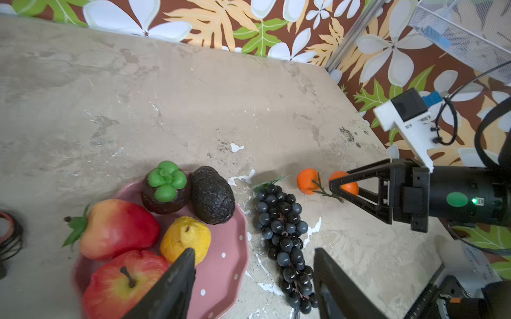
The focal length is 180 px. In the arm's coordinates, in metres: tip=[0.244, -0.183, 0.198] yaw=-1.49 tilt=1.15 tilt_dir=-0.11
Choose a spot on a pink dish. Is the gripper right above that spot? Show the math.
Pink dish: pixel (221, 270)
Going straight down, the gripper lands at: (200, 283)
Error right in the image ≈ 0.024 m
Error up in the image ≈ 0.014 m
Image right, in the arm's axes = (cos(yaw), sin(yaw)) = (cos(-1.49), sin(-1.49)) = (0.081, -0.997)
Image up, in the arm's axes = (-sin(yaw), cos(yaw)) = (0.997, 0.081)
Move = error right × image right + error up × image up = 0.024 × (0.081, -0.997) + 0.014 × (0.997, 0.081) = (0.016, -0.023) m
Goal = tip + move = (0.244, -0.183) + (0.016, -0.023) = (0.260, -0.206) m
Distance to move = √(0.016² + (-0.023)²) = 0.028 m
Lined up (within 0.02 m)? 0.028 ≥ 0.02, so no
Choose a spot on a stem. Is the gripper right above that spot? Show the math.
Stem: pixel (125, 273)
Going straight down, the gripper lands at: (200, 283)
Error right in the image ≈ -0.075 m
Error up in the image ≈ 0.001 m
Image right, in the arm's axes = (cos(yaw), sin(yaw)) = (cos(-1.49), sin(-1.49)) = (0.081, -0.997)
Image up, in the arm's axes = (-sin(yaw), cos(yaw)) = (0.997, 0.081)
Move = error right × image right + error up × image up = -0.075 × (0.081, -0.997) + 0.001 × (0.997, 0.081) = (-0.005, 0.075) m
Goal = tip + move = (0.244, -0.183) + (-0.005, 0.075) = (0.239, -0.108) m
Distance to move = √((-0.005)² + 0.075²) = 0.075 m
Lined up (within 0.02 m)? 0.075 ≥ 0.02, so no
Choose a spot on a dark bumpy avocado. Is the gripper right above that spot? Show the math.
Dark bumpy avocado: pixel (211, 192)
Going straight down, the gripper lands at: (200, 283)
Error right in the image ≈ -0.011 m, after correcting for the viewing angle (in raw pixels, the point is right of the landing spot)
Error up in the image ≈ 0.089 m
Image right, in the arm's axes = (cos(yaw), sin(yaw)) = (cos(-1.49), sin(-1.49)) = (0.081, -0.997)
Image up, in the arm's axes = (-sin(yaw), cos(yaw)) = (0.997, 0.081)
Move = error right × image right + error up × image up = -0.011 × (0.081, -0.997) + 0.089 × (0.997, 0.081) = (0.088, 0.018) m
Goal = tip + move = (0.244, -0.183) + (0.088, 0.018) = (0.332, -0.165) m
Distance to move = √(0.088² + 0.018²) = 0.090 m
Lined up (within 0.02 m)? 0.090 ≥ 0.02, so no
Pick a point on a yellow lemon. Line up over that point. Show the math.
Yellow lemon: pixel (189, 234)
Going straight down, the gripper lands at: (200, 283)
Error right in the image ≈ -0.029 m
Error up in the image ≈ 0.037 m
Image right, in the arm's axes = (cos(yaw), sin(yaw)) = (cos(-1.49), sin(-1.49)) = (0.081, -0.997)
Image up, in the arm's axes = (-sin(yaw), cos(yaw)) = (0.997, 0.081)
Move = error right × image right + error up × image up = -0.029 × (0.081, -0.997) + 0.037 × (0.997, 0.081) = (0.035, 0.032) m
Goal = tip + move = (0.244, -0.183) + (0.035, 0.032) = (0.279, -0.151) m
Distance to move = √(0.035² + 0.032²) = 0.047 m
Lined up to begin with (within 0.02 m)? 0.047 ≥ 0.02, so no
